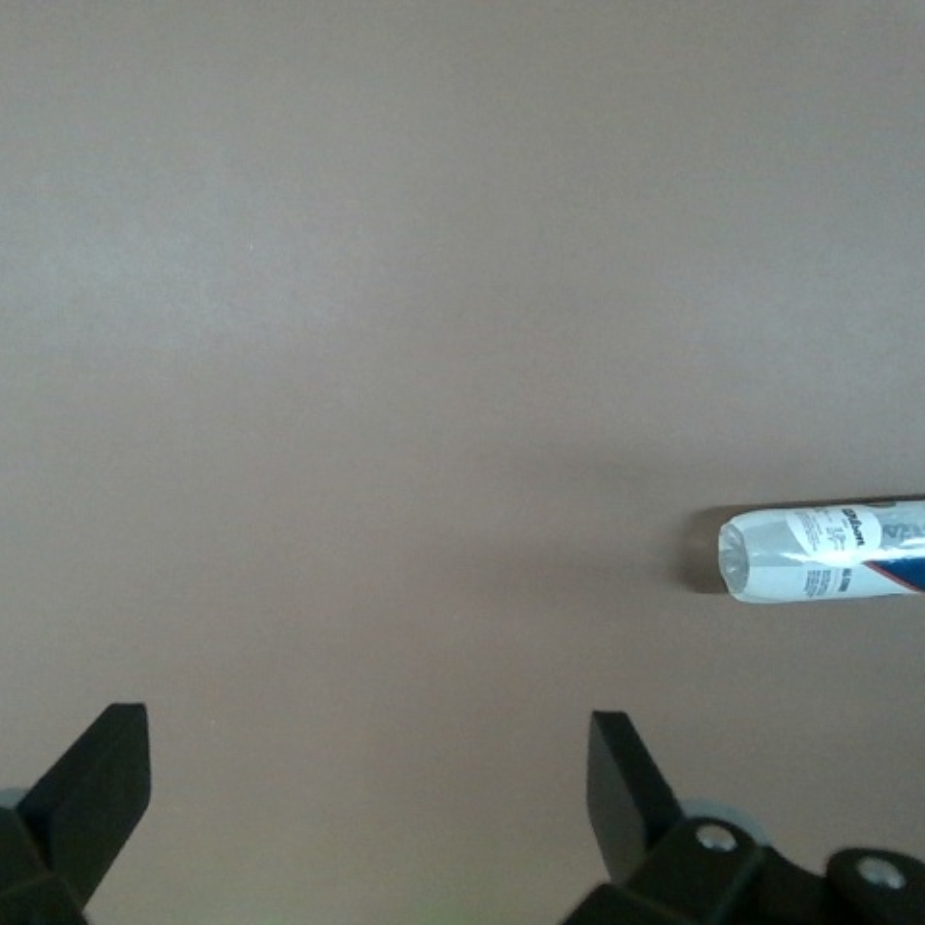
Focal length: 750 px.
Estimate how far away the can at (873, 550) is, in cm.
58.1
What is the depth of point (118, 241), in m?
0.599
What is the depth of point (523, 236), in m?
0.600
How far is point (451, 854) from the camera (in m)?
0.678
